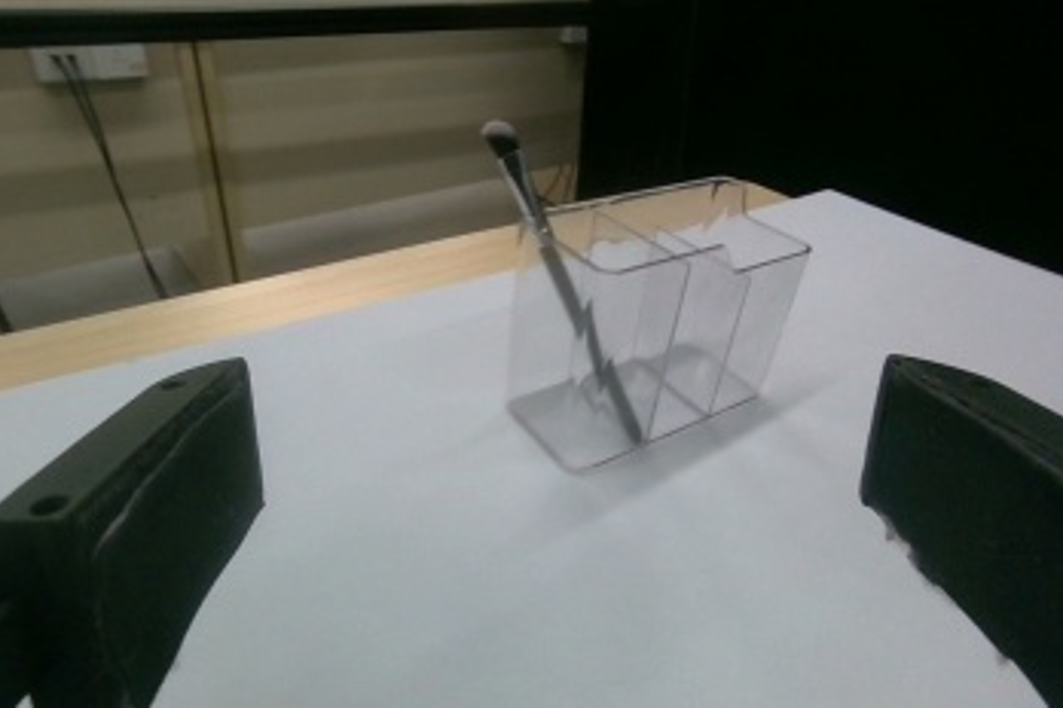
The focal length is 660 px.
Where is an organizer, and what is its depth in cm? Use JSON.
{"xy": [655, 282], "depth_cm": 25.1}
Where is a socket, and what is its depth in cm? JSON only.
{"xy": [129, 65], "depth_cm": 115.8}
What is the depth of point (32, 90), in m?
1.106
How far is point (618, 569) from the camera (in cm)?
25.0
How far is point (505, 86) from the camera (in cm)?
165.2
